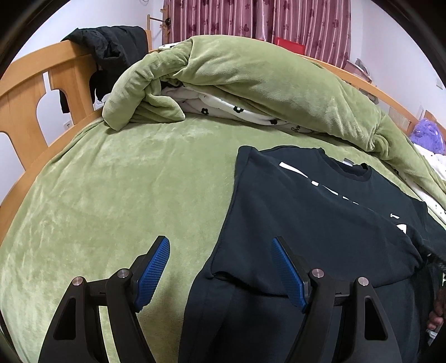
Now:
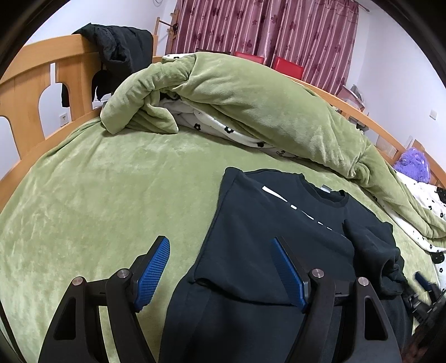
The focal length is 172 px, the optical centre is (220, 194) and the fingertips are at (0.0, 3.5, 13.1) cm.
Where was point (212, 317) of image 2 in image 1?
[237, 316]
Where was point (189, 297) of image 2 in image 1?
[209, 295]
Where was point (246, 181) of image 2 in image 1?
[262, 158]
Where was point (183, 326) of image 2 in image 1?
[203, 328]
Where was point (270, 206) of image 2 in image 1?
[290, 183]
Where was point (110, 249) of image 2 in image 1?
[119, 249]
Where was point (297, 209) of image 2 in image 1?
[318, 185]
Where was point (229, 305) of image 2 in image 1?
[255, 300]
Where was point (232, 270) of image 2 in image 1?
[255, 259]
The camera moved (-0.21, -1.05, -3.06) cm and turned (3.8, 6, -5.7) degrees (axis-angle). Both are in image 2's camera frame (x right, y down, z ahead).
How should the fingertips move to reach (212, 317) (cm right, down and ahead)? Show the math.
In image 1: (237, 316)
Lens distortion: too large to triangulate
Depth by eye ≈ 16.1 cm
Right of the camera ≈ -0.9 cm
Down from the camera ≈ 14.2 cm
From the fingertips = (right, down, depth) - fingertips = (-0.9, 14.2, 16.1) - (0.0, 3.5, 13.1) = (-0.9, 10.7, 3.0) cm
If I closed now, would that point be between the fingertips? no
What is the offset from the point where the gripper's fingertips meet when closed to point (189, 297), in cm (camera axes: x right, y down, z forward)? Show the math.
In image 1: (209, 295)
Lens distortion: too large to triangulate
Depth by eye ≈ 17.3 cm
Right of the camera ≈ -3.6 cm
Down from the camera ≈ 12.0 cm
From the fingertips = (right, down, depth) - fingertips = (-3.6, 12.0, 17.3) - (0.0, 3.5, 13.1) = (-3.6, 8.5, 4.2) cm
If I closed now, would that point be between the fingertips? no
